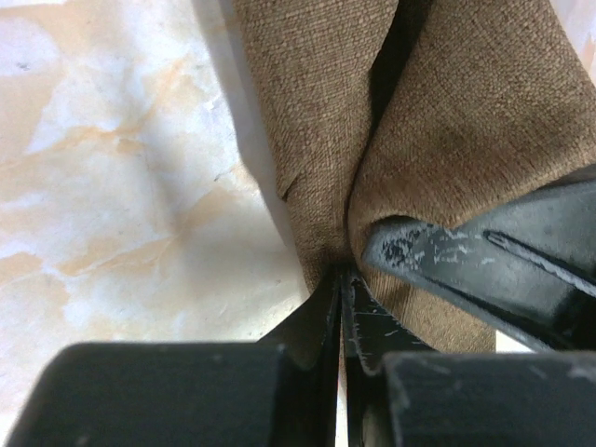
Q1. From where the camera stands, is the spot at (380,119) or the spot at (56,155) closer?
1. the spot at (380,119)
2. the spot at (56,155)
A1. 2. the spot at (56,155)

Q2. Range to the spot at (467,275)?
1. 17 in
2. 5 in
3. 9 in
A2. 2. 5 in

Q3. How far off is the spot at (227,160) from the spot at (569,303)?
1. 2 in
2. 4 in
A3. 2. 4 in

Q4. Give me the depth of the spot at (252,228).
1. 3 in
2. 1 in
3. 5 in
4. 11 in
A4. 3. 5 in

